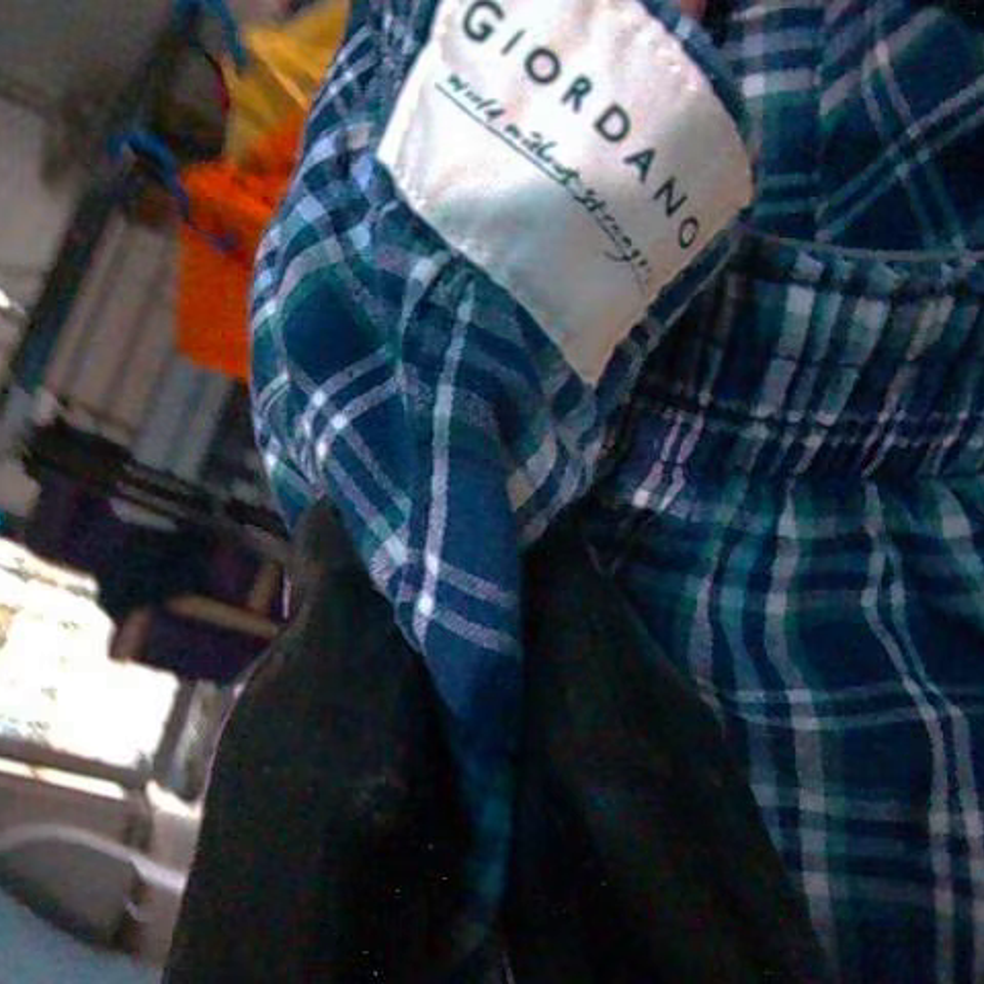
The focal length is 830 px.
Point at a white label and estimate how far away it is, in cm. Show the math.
Location: (568, 152)
Edge pixels: (461, 250), (679, 36)
Apparent size = √((679 - 461)² + (250 - 36)²) = 305 px
Real size ≈ 2.4 cm
Depth = focal length × real size / apparent size = 830 × 2.4 / 305 = 6.5 cm
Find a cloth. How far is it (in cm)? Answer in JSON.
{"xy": [468, 513], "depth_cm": 6.4}
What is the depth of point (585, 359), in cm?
7.4
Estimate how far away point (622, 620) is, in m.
0.065
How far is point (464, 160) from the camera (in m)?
0.070
